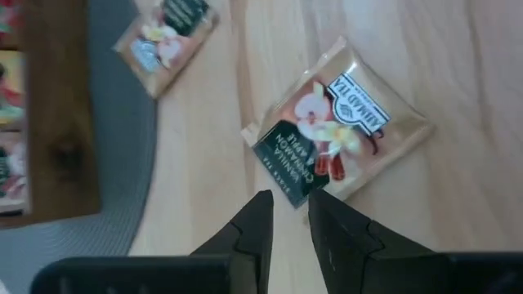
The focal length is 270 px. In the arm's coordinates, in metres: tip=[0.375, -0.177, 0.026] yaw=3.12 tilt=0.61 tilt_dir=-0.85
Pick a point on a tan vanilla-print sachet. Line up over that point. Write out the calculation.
Tan vanilla-print sachet: pixel (339, 122)
Spot straight below the gripper: (309, 190)
Error right in the picture: about 0.017 m
Error up in the picture: about 0.033 m
Picture right, in the arm's axes = (cos(yaw), sin(yaw)) = (cos(3.12), sin(3.12)) = (-1.000, 0.022)
Picture up, in the arm's axes = (-sin(yaw), cos(yaw)) = (-0.022, -1.000)
Move = error right * picture right + error up * picture up = 0.017 * (-1.000, 0.022) + 0.033 * (-0.022, -1.000) = (-0.018, -0.033) m
Target = tip + move = (0.375, -0.177) + (-0.018, -0.033) = (0.357, -0.210) m
Distance to move = sqrt((-0.018)^2 + (-0.033)^2) = 0.038 m
Already lined up (within 0.02 m)? 0.038 >= 0.02, so no
